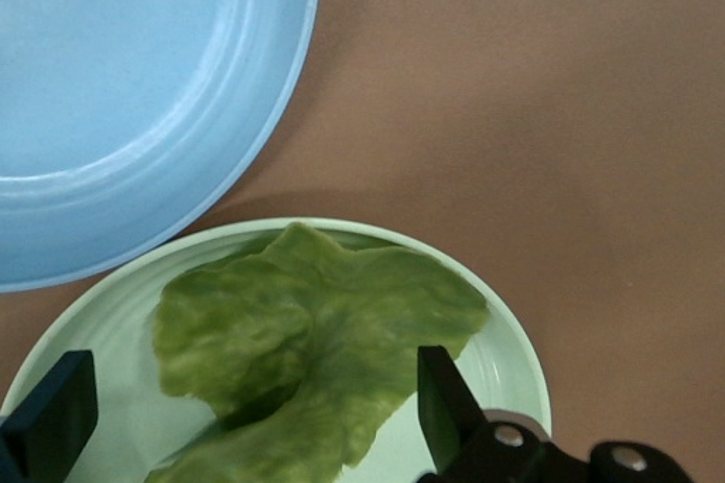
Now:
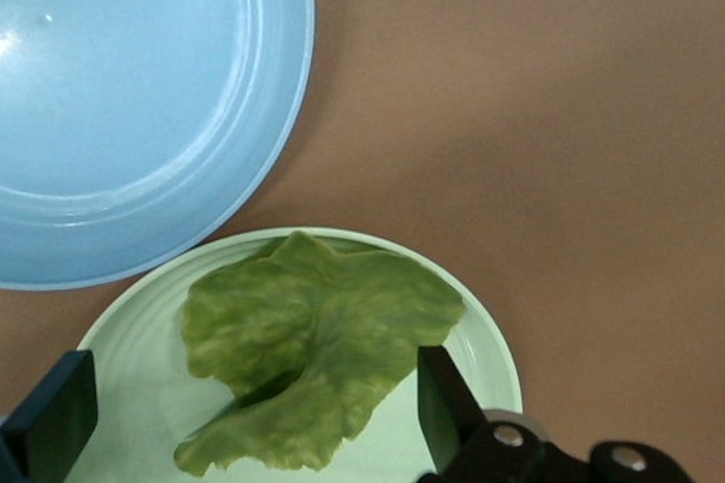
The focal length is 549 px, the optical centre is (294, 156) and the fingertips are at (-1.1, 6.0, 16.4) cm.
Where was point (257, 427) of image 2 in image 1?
[242, 454]
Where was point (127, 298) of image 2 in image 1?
[86, 302]
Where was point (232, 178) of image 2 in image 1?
[215, 158]
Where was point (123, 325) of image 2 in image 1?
[82, 334]
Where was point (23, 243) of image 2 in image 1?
out of view
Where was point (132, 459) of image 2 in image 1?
out of view
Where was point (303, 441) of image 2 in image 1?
[296, 470]
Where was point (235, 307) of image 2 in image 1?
[217, 312]
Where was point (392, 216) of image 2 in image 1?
[403, 206]
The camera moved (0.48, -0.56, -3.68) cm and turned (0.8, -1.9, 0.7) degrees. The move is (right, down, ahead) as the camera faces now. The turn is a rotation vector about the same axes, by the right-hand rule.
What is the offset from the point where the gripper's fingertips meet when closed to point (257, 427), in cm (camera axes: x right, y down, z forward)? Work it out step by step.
In image 1: (242, 454)
Lens distortion: small
Without the rotation = (242, 454) rotated by (-0.8, 1.9, -0.7) degrees = (264, 464)
Parallax in y = 464 − 427 = 37 px
Pixels from centre = 464 − 156 = 308 px
Depth = (focal length × move down − pixels from centre × move ahead) ÷ parallax = (549 × (-0.56) − 308 × (-3.68)) ÷ 37 = (-307.44 − (-1133.44)) ÷ 37 = 826 ÷ 37 = 22.3 cm
Right of the camera = (x − centre x) × depth ÷ focal length = (257 − 294) × 22.3 ÷ 549 = -1.5 cm
Down from the camera = (y − centre y) × depth ÷ focal length = (427 − 156) × 22.3 ÷ 549 = 11.0 cm
Offset = (right, down, depth) − fingertips = (-1.5, 11.0, 22.3) − (-1.1, 6.0, 16.4) = (-0.4, 5.0, 5.9) cm
Is that point where the fingertips would close? no
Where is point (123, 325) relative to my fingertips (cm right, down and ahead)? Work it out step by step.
In image 1: (82, 334)
Lens distortion: small
Without the rotation = (82, 334) rotated by (-0.8, 1.9, -0.7) degrees = (104, 343)
Parallax in x = 104 − 123 = -19 px
Pixels from centre = 104 − 294 = -190 px
Depth = (focal length × move right − pixels from centre × move ahead) ÷ parallax = (549 × 0.48 − (-190) × (-3.68)) ÷ (-19) = (263.52 − 699.2) ÷ (-19) = -435.68 ÷ (-19) = 22.9 cm
Right of the camera = (x − centre x) × depth ÷ focal length = (123 − 294) × 22.9 ÷ 549 = -7.1 cm
Down from the camera = (y − centre y) × depth ÷ focal length = (325 − 156) × 22.9 ÷ 549 = 7.0 cm
Offset = (right, down, depth) − fingertips = (-7.1, 7.0, 22.9) − (-1.1, 6.0, 16.4) = (-6.0, 1.0, 6.5) cm
Is that point where the fingertips would close? no
